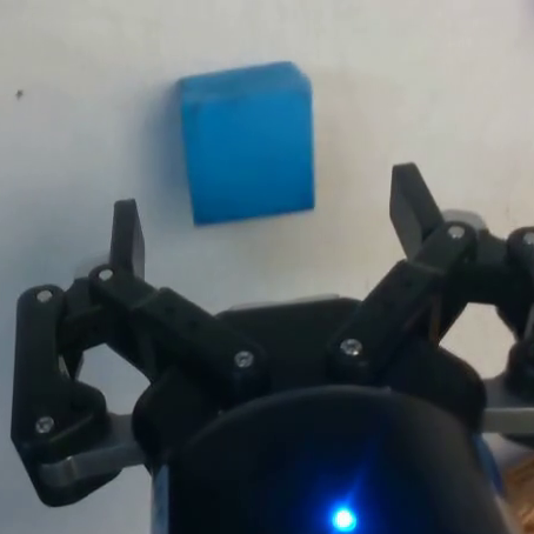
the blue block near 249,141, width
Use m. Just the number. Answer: 0.050
